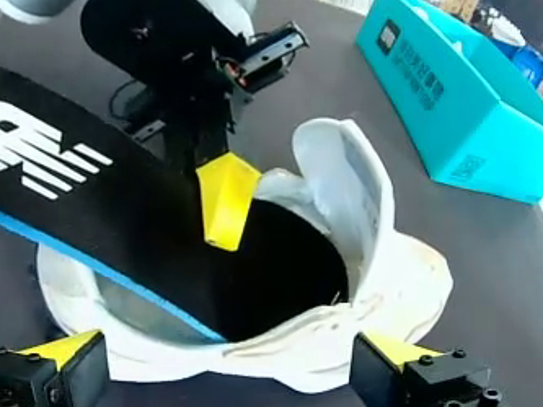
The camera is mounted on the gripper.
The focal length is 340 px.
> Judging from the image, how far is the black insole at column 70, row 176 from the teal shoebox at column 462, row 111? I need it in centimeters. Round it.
Straight line: 41 centimeters.
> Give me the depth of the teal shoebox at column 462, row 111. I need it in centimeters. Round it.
Approximately 36 centimeters.
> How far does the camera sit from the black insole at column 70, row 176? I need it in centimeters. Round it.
The camera is 10 centimeters from the black insole at column 70, row 176.
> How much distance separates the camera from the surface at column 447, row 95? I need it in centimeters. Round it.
I'd estimate 38 centimeters.
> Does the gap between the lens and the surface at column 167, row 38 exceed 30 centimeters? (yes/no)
no
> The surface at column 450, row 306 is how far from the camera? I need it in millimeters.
Estimated at 297 millimeters.
